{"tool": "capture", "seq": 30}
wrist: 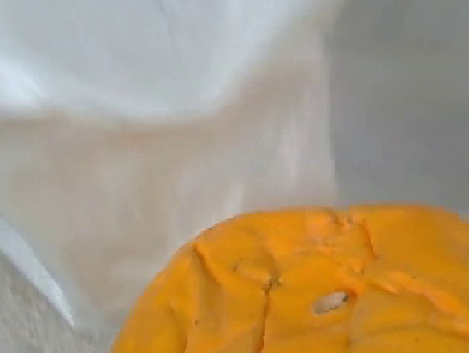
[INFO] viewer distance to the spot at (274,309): 0.081 m
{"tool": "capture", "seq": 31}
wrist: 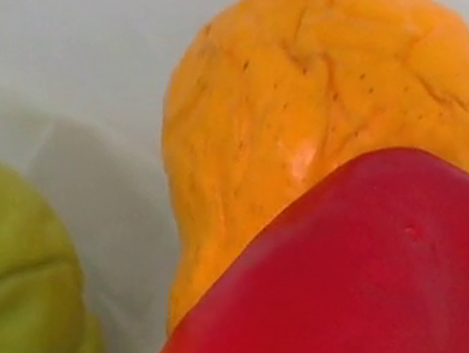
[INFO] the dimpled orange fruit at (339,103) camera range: 0.112 m
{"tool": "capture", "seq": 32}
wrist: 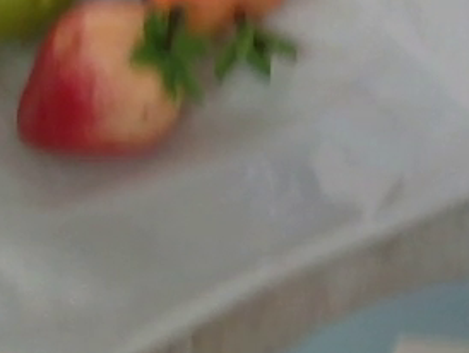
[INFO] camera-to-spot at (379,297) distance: 0.236 m
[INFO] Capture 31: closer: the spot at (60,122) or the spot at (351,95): the spot at (351,95)
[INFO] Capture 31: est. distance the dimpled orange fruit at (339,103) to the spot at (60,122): 0.105 m
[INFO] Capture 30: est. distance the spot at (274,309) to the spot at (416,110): 0.190 m
